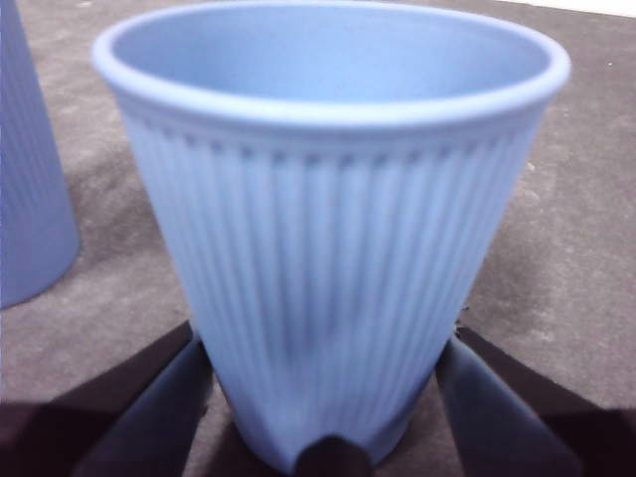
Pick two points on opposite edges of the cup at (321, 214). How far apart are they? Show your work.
Actual size ~ 6.2 cm
Edges: (176, 270), (535, 132)
Size in pixels = sqrt((535 - 176)**2 + (270 - 132)**2) = 385 px
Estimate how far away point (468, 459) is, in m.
0.106
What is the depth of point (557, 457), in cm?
7.4
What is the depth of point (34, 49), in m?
0.361
